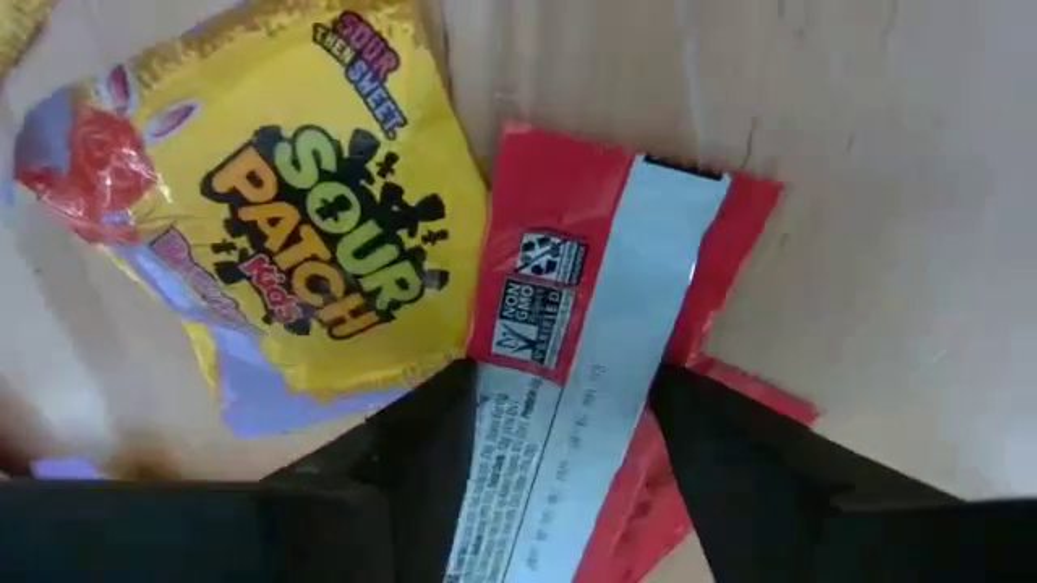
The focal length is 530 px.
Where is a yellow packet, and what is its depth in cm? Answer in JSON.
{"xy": [253, 159], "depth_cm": 8.8}
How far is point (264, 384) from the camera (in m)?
0.12
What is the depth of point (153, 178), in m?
0.09
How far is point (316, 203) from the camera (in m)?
0.09
